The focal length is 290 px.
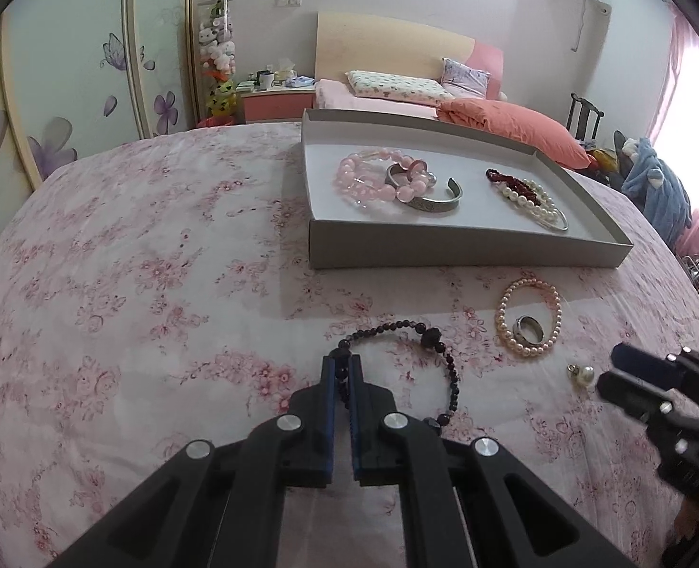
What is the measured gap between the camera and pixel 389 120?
297 millimetres

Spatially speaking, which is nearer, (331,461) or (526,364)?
(331,461)

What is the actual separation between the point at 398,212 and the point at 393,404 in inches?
6.29

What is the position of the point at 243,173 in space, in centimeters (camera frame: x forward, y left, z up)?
(23.7, 9.4, 9.9)

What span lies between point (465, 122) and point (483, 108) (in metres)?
0.13

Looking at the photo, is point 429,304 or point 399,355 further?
point 429,304

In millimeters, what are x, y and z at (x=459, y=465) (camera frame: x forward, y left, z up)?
(63, -30, -48)

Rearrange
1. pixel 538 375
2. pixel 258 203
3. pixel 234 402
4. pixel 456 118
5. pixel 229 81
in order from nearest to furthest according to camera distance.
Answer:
pixel 234 402
pixel 538 375
pixel 258 203
pixel 456 118
pixel 229 81

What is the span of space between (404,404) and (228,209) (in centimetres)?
17.8

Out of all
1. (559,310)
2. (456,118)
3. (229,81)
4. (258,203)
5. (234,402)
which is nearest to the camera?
(234,402)

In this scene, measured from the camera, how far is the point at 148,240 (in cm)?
17.3

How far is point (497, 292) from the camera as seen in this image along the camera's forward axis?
175 millimetres

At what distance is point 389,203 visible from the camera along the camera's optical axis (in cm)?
22.2

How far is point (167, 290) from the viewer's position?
148 mm

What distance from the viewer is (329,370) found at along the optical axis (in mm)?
106

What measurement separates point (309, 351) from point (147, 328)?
0.299ft

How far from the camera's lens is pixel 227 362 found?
126mm

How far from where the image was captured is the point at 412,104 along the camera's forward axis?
1520 mm

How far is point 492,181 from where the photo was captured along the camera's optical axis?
0.915 feet

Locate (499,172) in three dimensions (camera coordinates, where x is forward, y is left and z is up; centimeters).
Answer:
(30.4, -18.3, 13.6)

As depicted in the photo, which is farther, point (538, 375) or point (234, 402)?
point (538, 375)

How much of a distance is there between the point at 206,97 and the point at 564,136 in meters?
2.24

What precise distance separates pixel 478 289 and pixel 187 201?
8.95 inches
